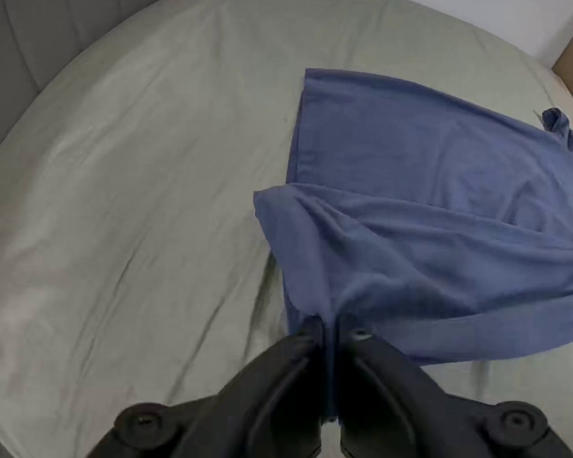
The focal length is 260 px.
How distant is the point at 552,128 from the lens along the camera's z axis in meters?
0.274

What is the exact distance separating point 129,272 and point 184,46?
35.8 centimetres

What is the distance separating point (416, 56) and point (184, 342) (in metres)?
0.503

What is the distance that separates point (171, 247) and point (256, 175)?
9.4 centimetres

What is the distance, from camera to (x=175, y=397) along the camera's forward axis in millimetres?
150

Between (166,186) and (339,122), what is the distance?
179mm

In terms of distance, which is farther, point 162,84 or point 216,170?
point 162,84

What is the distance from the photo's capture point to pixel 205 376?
157 mm

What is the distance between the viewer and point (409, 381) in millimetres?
62

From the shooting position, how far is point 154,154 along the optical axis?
0.772 feet

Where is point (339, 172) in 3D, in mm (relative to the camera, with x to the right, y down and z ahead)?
(46, -49, 219)

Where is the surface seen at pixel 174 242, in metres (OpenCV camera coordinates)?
(-0.089, 0.011, 0.198)

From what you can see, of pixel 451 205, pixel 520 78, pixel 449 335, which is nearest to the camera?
pixel 449 335

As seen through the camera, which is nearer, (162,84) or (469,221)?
(469,221)

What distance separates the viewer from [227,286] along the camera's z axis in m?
0.184

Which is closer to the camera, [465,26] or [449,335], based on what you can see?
[449,335]

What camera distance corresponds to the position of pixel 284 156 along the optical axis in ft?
0.762

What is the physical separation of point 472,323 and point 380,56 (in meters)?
0.386

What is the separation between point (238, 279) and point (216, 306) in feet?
0.084

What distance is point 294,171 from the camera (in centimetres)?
22.2

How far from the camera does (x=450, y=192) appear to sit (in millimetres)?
214

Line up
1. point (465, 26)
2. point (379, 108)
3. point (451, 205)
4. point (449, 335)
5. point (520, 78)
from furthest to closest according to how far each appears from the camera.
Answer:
point (465, 26) > point (520, 78) > point (379, 108) > point (451, 205) > point (449, 335)

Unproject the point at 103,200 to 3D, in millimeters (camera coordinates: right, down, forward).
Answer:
(-178, -24, 214)
